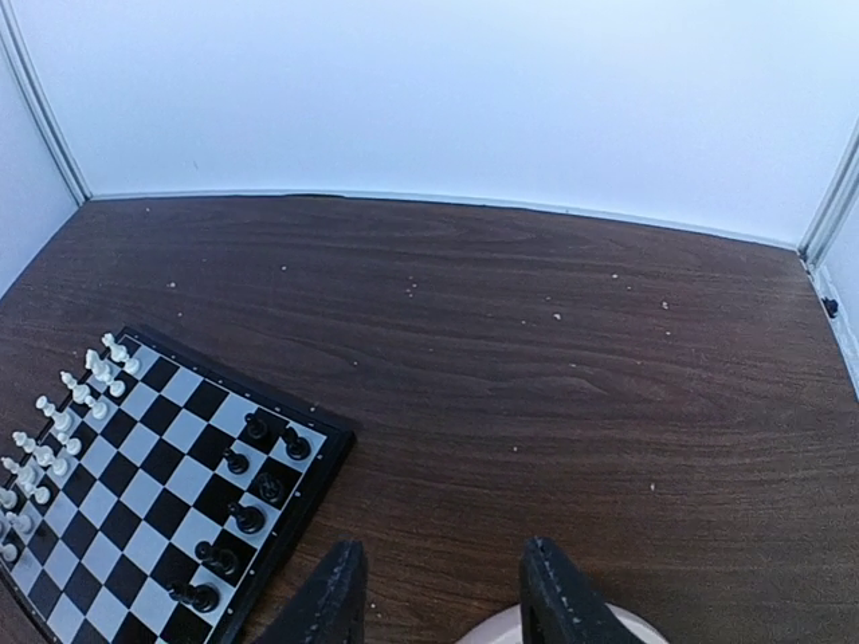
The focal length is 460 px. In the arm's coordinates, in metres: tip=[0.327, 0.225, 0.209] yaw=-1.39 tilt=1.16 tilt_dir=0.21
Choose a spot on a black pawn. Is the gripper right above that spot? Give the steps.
Black pawn: at (248, 517)
Going straight down, the gripper lands at: (463, 625)
Error right in the picture ≈ -0.136 m
Error up in the picture ≈ 0.061 m
Picture right, in the arm's axes = (cos(yaw), sin(yaw)) = (cos(-1.39), sin(-1.39)) = (0.180, -0.984)
Picture up, in the arm's axes = (-sin(yaw), cos(yaw)) = (0.984, 0.180)
Move = error right × picture right + error up × picture up = -0.136 × (0.180, -0.984) + 0.061 × (0.984, 0.180) = (0.036, 0.145) m
Goal = tip + move = (0.327, 0.225) + (0.036, 0.145) = (0.363, 0.370) m
Distance to move = √(0.036² + 0.145²) = 0.149 m
Lined up (within 0.02 m)? 0.149 ≥ 0.02, so no
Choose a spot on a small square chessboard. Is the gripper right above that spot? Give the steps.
Small square chessboard: at (148, 489)
Going straight down, the gripper lands at: (463, 625)
Error right in the picture ≈ -0.234 m
Error up in the picture ≈ 0.075 m
Picture right, in the arm's axes = (cos(yaw), sin(yaw)) = (cos(-1.39), sin(-1.39)) = (0.180, -0.984)
Picture up, in the arm's axes = (-sin(yaw), cos(yaw)) = (0.984, 0.180)
Move = error right × picture right + error up × picture up = -0.234 × (0.180, -0.984) + 0.075 × (0.984, 0.180) = (0.032, 0.244) m
Goal = tip + move = (0.327, 0.225) + (0.032, 0.244) = (0.359, 0.469) m
Distance to move = √(0.032² + 0.244²) = 0.246 m
Lined up (within 0.02 m)? 0.246 ≥ 0.02, so no
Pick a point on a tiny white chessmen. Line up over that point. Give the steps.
Tiny white chessmen: at (61, 419)
Going straight down, the gripper lands at: (463, 625)
Error right in the picture ≈ -0.354 m
Error up in the picture ≈ 0.121 m
Picture right, in the arm's axes = (cos(yaw), sin(yaw)) = (cos(-1.39), sin(-1.39)) = (0.180, -0.984)
Picture up, in the arm's axes = (-sin(yaw), cos(yaw)) = (0.984, 0.180)
Move = error right × picture right + error up × picture up = -0.354 × (0.180, -0.984) + 0.121 × (0.984, 0.180) = (0.055, 0.370) m
Goal = tip + move = (0.327, 0.225) + (0.055, 0.370) = (0.382, 0.595) m
Distance to move = √(0.055² + 0.370²) = 0.374 m
Lined up before moving (within 0.02 m)? 0.374 ≥ 0.02, so no
